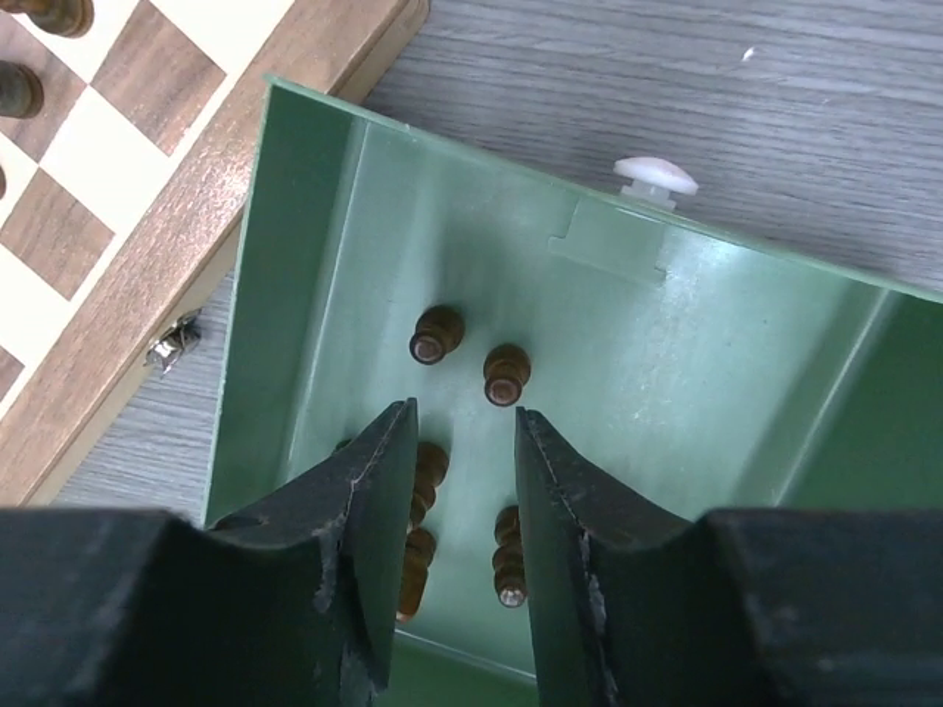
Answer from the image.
In the photo, does the checkered wooden chessboard near (x=136, y=87) need to be moved right or left to come in line with the stationary gripper?
right

The board near (x=128, y=173) right or left of gripper?
left

moving the gripper 0.2 metres forward: do the fingertips end up past the board near (x=128, y=173)?
yes

